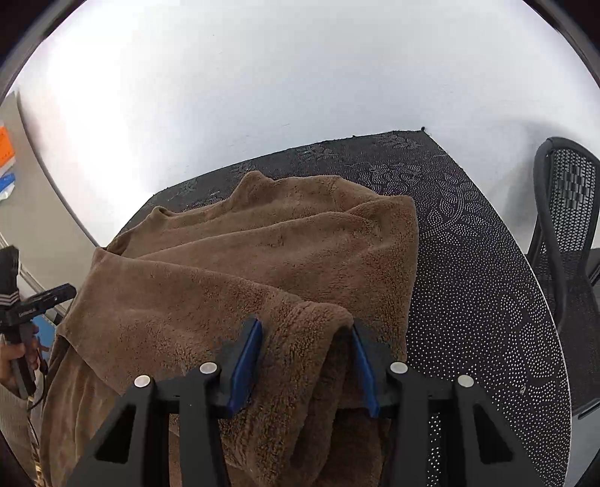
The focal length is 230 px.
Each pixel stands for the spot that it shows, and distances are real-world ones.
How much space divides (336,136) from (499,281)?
0.433m

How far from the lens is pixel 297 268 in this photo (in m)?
0.175

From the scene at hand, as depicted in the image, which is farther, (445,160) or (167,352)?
(445,160)

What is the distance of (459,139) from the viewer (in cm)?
38.3

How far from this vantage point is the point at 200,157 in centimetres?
51.8

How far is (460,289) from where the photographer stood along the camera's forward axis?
0.490 feet

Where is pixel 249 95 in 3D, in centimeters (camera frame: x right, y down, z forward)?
(-11.5, -35.8, 39.2)

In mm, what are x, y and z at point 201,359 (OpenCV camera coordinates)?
(-63, 60, 126)

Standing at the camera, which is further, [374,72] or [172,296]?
[374,72]

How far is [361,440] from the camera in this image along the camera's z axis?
9.1cm

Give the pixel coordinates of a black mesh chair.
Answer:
[563,224]

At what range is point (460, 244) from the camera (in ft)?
0.580

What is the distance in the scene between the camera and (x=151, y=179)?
0.580 metres

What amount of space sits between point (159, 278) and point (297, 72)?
441 mm

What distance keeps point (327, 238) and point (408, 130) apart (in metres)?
0.398

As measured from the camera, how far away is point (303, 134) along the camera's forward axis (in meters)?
0.454

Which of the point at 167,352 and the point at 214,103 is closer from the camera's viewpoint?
the point at 167,352

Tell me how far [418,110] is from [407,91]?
4.7 cm
